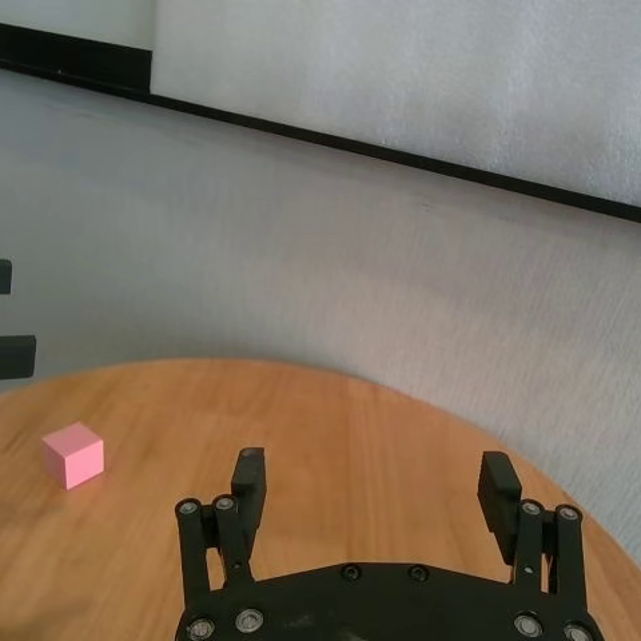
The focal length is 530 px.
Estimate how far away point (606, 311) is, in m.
0.454
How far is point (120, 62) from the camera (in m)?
0.610
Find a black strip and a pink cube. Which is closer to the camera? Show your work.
Black strip: pixel (115, 70), depth ≈ 61.6 cm
Pink cube: pixel (74, 453), depth ≈ 37.0 cm
Comparison: 37.0 < 61.6
Closer to the camera: pink cube
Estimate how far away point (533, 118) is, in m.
0.417
